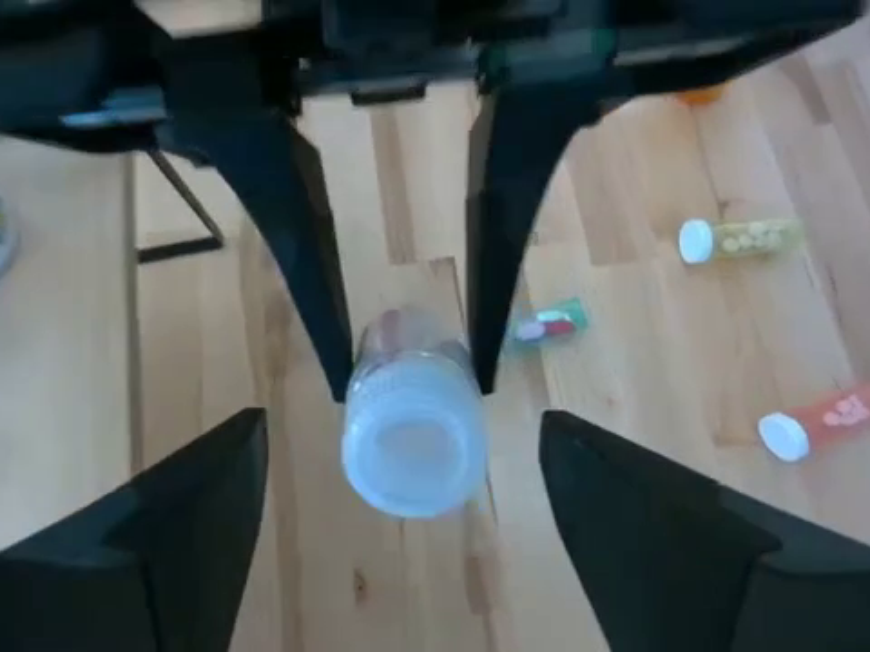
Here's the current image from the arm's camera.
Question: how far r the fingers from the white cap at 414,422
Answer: 1.3 centimeters

